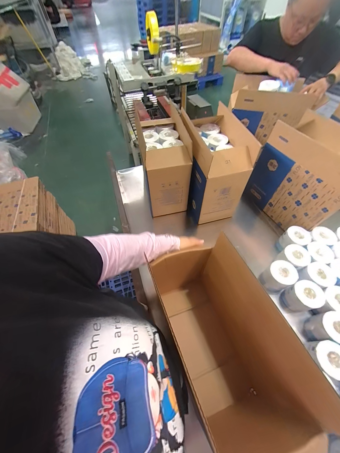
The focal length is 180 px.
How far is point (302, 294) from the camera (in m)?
0.68
